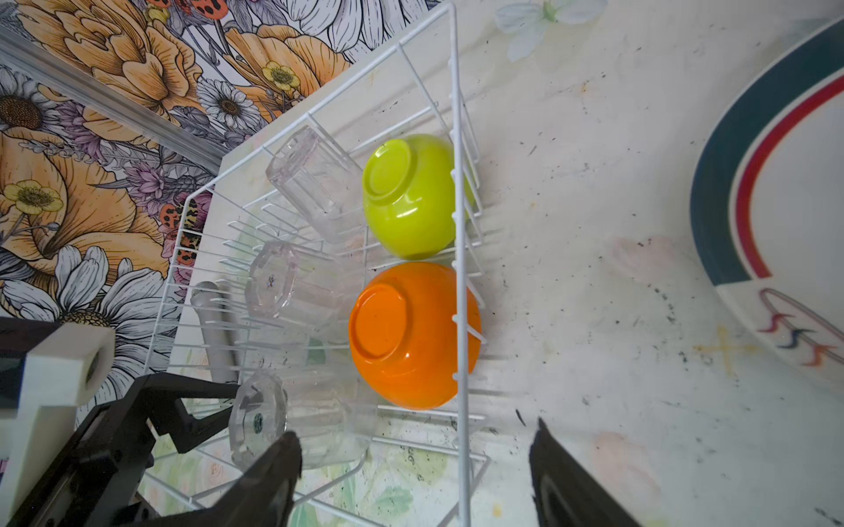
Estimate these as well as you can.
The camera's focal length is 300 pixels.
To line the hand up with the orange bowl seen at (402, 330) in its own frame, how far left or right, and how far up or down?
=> In the gripper's frame, pointing the fingers straight at the orange bowl seen at (402, 330) calls for a shift of 0.5 centimetres left and 3.2 centimetres down.
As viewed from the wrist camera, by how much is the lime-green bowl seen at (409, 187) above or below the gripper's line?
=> Target offset 4.2 centimetres up.
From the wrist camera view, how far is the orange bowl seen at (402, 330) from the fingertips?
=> The fingertips are 10.9 centimetres from the orange bowl seen at (402, 330).
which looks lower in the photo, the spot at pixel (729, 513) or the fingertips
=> In the photo, the spot at pixel (729, 513) appears lower than the fingertips.
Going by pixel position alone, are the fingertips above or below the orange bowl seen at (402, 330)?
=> The fingertips appear below the orange bowl seen at (402, 330) in the picture.
